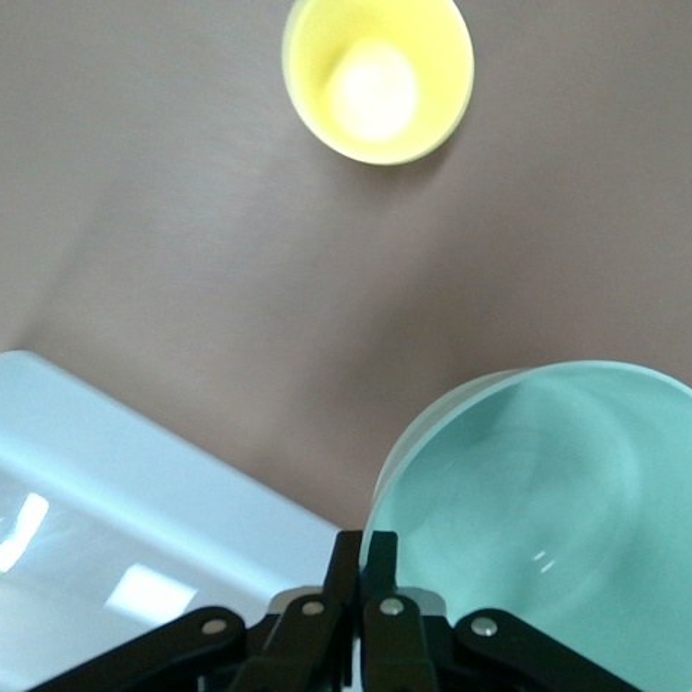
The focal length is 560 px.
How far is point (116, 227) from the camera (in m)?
0.304
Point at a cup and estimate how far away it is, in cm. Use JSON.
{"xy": [378, 71], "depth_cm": 29.4}
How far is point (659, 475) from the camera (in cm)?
19.4
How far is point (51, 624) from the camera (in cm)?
36.8
